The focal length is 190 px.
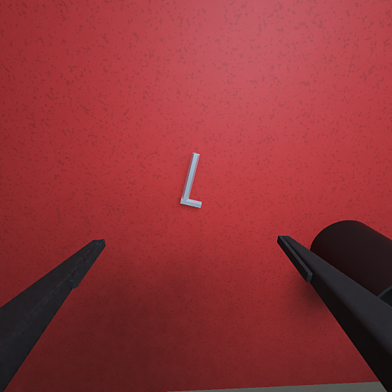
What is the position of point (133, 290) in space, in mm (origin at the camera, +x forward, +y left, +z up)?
(249, 84, -127)

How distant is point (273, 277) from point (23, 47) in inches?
13.55

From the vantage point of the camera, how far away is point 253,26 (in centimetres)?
14.8

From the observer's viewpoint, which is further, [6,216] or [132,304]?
[132,304]

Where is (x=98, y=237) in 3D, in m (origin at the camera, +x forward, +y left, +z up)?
(0.219, 0.114, -0.048)

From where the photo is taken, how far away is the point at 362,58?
0.156 metres

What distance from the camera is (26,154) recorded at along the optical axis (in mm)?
185

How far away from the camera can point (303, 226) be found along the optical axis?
214 mm

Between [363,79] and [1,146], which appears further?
[1,146]

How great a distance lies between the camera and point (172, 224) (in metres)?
0.213

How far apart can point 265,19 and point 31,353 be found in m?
0.524

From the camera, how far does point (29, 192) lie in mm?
199

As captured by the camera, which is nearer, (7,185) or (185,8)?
(185,8)

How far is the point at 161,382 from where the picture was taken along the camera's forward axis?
1.068 ft

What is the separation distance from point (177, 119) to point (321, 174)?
0.155m

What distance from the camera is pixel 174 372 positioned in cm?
31.4

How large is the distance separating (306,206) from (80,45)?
10.28 inches
